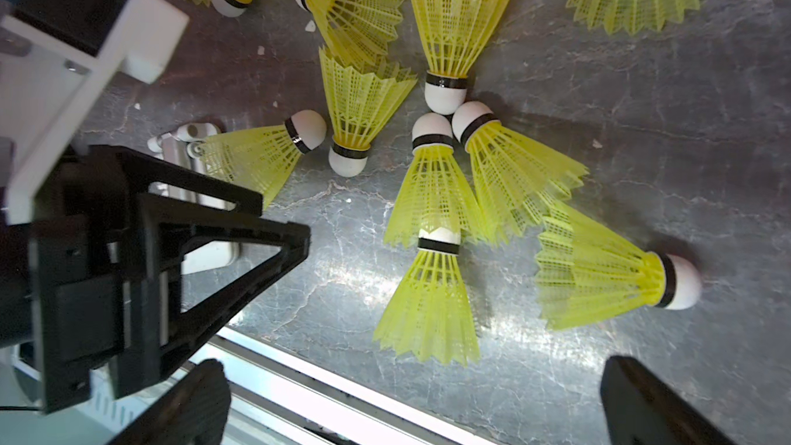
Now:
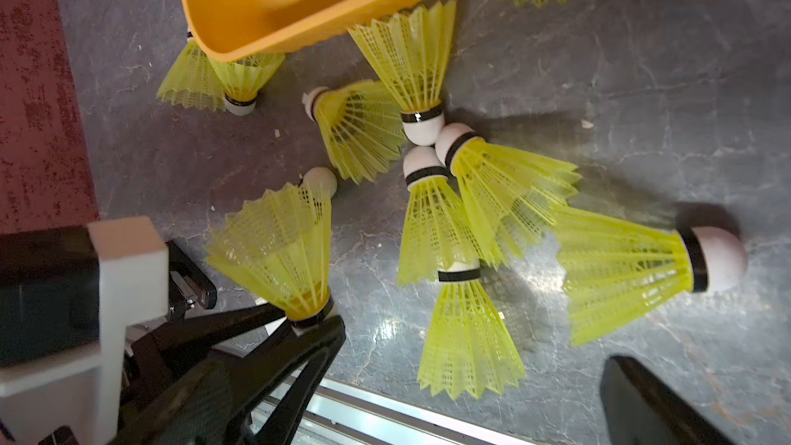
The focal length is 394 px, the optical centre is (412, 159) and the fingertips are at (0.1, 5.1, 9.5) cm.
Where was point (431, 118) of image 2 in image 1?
[456, 88]
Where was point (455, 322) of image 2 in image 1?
[429, 289]
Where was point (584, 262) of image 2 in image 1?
[565, 262]
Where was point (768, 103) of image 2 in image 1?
[742, 171]
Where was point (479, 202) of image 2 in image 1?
[501, 177]
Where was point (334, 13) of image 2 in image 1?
out of view
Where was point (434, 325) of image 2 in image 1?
[404, 288]
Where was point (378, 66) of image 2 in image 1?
[425, 17]
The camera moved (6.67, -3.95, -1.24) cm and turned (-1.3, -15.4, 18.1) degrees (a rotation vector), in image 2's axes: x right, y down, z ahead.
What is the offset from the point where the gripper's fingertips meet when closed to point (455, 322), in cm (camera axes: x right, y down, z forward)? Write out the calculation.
Same point in image 1: (429, 289)
Lens distortion: small
Without the rotation = (429, 289) rotated by (1.3, 15.4, -18.1) degrees = (578, 258)
Parallax in x = 578 - 455 = 123 px
Pixels from centre = 578 - 412 = 166 px
Depth = (focal length * move right - pixels from centre * move ahead) / parallax = (394 * 6.67 - 166 * (-1.24)) / 123 = (2627.98 - (-205.84)) / 123 = 2833.82 / 123 = 23.0 cm
Right of the camera ≈ 2.5 cm
Down from the camera ≈ 8.9 cm
Offset = (right, down, depth) - fingertips = (2.5, 8.9, 23.0) - (0.1, 5.1, 9.5) = (2.4, 3.8, 13.5) cm
Is that point where the fingertips would close? no
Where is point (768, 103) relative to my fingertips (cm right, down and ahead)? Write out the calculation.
Same point in image 1: (742, 171)
Lens distortion: small
Without the rotation = (742, 171) rotated by (1.3, 15.4, -18.1) degrees = (961, 5)
Parallax in x = 961 - 768 = 193 px
Pixels from centre = 961 - 412 = 549 px
Depth = (focal length * move right - pixels from centre * move ahead) / parallax = (394 * 6.67 - 549 * (-1.24)) / 193 = (2627.98 - (-680.76)) / 193 = 3308.74 / 193 = 17.1 cm
Right of the camera ≈ 15.5 cm
Down from the camera ≈ -2.3 cm
Offset = (right, down, depth) - fingertips = (15.5, -2.3, 17.1) - (0.1, 5.1, 9.5) = (15.4, -7.4, 7.6) cm
Is that point where the fingertips would close? no
